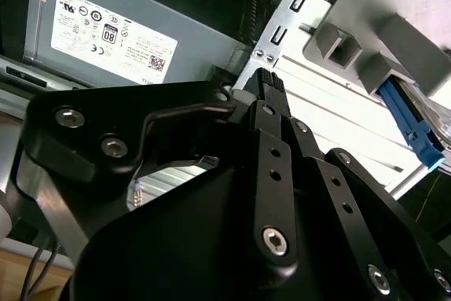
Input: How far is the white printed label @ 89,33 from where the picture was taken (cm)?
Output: Along the camera's viewing axis, the white printed label @ 89,33 is 20.2 cm out.
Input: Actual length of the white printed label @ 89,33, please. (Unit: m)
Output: At full length, the white printed label @ 89,33 measures close to 0.077 m.
